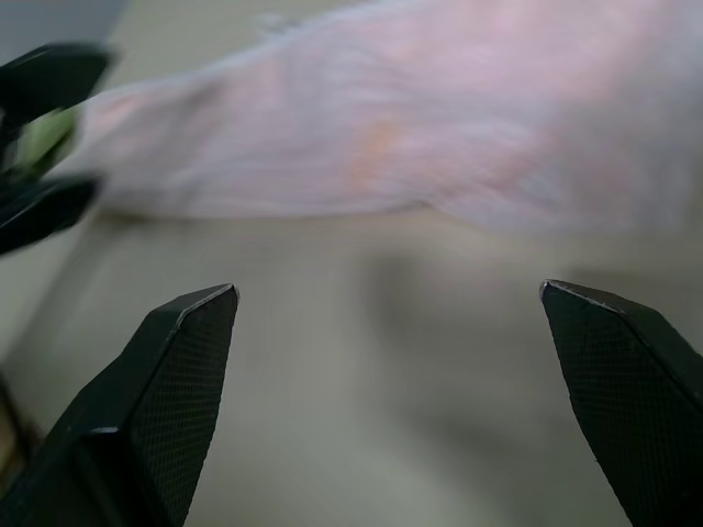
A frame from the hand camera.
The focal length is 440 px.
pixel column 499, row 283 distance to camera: 118mm
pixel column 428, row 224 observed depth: 141mm
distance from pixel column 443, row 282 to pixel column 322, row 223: 59mm
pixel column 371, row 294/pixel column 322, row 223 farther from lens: Pixel column 322, row 223
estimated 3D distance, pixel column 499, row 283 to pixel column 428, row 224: 33mm
